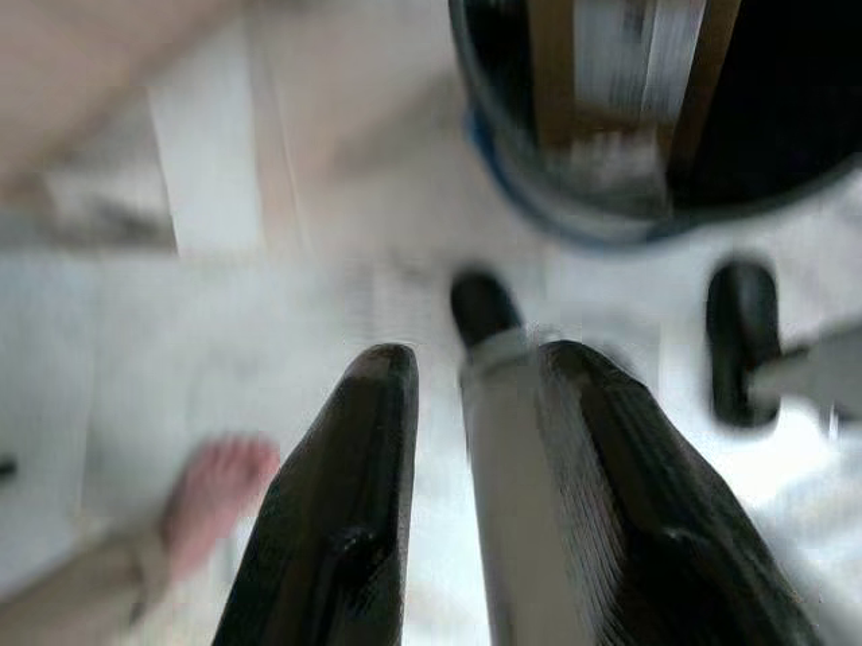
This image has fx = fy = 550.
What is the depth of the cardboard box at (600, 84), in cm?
45.9
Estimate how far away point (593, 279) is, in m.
0.61
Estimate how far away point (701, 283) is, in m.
0.61
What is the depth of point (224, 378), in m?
0.66
